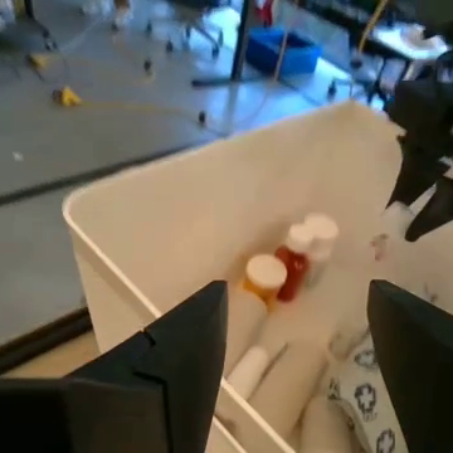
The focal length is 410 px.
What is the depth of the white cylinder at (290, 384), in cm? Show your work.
Real span ≈ 4.5 cm
Endpoints: (270, 371), (310, 397)
Span in the image = √((310 - 270)² + (397 - 371)²) = 48 px
Distance = focal length · real span / span in the image = 410 · 4.5 / 48 = 38.4 cm
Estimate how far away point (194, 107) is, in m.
2.596
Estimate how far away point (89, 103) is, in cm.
235.4
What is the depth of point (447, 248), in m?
0.449
